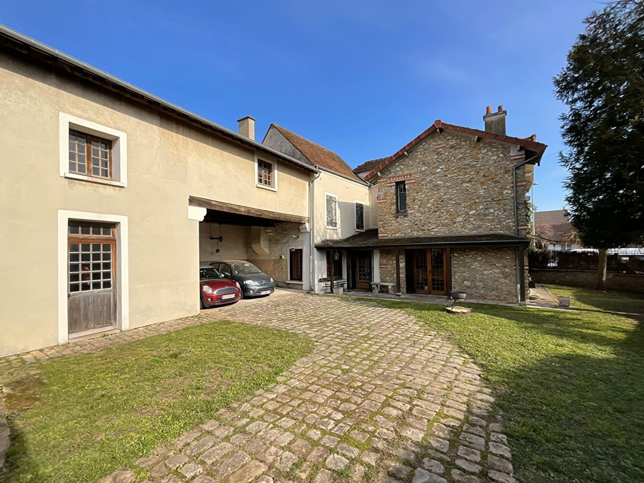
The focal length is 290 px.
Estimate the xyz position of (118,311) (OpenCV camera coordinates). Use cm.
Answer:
(-508, 175, 706)

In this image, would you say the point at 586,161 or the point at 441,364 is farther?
the point at 586,161

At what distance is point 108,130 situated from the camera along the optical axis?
22.9ft

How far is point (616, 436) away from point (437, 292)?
1075 centimetres

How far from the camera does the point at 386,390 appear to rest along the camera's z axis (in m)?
3.98

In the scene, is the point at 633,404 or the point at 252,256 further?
the point at 252,256

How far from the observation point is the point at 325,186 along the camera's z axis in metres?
15.2

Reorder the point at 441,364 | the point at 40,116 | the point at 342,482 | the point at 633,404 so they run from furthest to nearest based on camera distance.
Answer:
the point at 40,116, the point at 441,364, the point at 633,404, the point at 342,482

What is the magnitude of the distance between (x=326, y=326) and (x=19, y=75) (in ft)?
28.0

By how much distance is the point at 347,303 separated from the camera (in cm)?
1131

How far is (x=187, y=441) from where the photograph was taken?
2.82 m

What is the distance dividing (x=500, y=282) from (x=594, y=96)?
22.0 feet

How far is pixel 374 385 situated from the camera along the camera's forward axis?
4.13m

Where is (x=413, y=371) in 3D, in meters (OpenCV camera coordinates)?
(1.48, 2.11, 4.63)

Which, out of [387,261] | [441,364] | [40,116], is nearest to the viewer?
[441,364]

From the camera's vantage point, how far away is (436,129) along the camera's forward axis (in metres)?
13.4

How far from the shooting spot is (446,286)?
1289 centimetres

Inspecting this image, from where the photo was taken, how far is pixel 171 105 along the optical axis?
8.06m

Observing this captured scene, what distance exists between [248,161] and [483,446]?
10.5m

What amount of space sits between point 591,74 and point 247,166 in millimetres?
10520

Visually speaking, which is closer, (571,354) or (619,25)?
(571,354)

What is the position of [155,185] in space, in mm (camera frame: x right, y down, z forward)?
(-4592, -1545, 7881)

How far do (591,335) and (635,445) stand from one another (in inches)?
206
